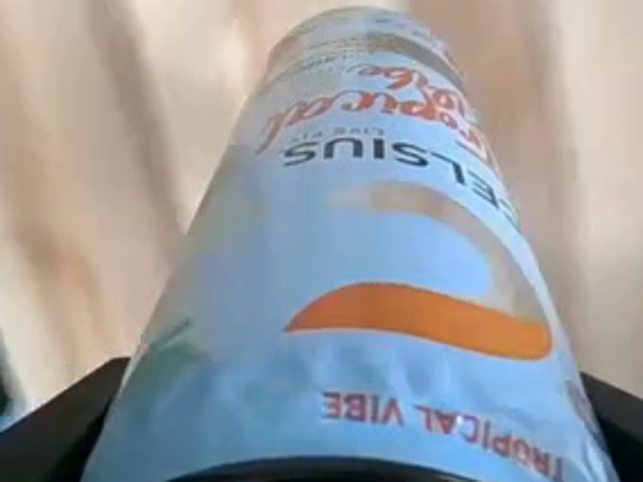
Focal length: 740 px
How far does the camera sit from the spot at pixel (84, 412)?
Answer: 8.2 centimeters
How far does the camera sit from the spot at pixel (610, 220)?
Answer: 24.9 centimeters
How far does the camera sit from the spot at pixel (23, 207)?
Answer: 27.8 centimeters
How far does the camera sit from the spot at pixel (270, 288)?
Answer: 8.0 centimeters
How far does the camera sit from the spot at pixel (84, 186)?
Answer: 27.2 centimeters
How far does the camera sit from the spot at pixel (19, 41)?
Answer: 26.0 centimeters
